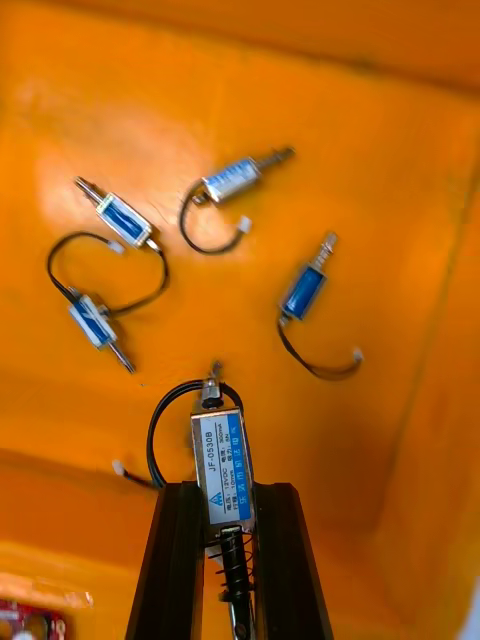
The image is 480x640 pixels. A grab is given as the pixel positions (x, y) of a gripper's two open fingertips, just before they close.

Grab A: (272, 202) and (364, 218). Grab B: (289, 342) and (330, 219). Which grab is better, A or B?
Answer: B

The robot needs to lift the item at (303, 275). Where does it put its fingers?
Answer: [[264, 290], [334, 304]]

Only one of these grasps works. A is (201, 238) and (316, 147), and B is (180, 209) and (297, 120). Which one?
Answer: B

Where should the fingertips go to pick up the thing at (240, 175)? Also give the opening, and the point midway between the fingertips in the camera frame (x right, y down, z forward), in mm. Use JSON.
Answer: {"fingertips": [[229, 148], [257, 206]], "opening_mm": 36, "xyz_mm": [7, -75, 221]}

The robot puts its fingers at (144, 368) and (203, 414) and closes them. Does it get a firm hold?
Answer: Yes

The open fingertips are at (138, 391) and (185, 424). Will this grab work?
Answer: Yes

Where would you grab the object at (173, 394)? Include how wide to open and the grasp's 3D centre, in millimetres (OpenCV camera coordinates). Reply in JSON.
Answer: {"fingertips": [[148, 381], [189, 412]], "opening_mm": 28, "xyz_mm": [-34, 47, 213]}

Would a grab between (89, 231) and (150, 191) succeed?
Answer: Yes

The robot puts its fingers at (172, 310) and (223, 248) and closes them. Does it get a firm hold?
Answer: No

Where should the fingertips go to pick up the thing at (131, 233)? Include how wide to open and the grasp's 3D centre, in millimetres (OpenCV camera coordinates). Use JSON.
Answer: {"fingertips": [[102, 242], [142, 190]], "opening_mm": 38, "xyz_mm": [-62, -54, 226]}

